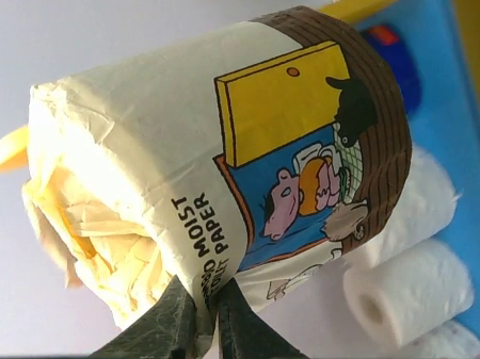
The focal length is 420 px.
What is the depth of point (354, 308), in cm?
53.3
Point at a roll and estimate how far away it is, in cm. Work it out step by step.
Position in the image: (399, 299)
Edges: (355, 315), (467, 273)
Apparent size = sqrt((467 - 355)^2 + (315 - 273)^2) = 120 px
True size: about 13.7 cm
Depth = focal length * true size / apparent size = 420 * 13.7 / 120 = 48.0 cm
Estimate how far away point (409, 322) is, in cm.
45.1
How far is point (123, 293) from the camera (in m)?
0.155
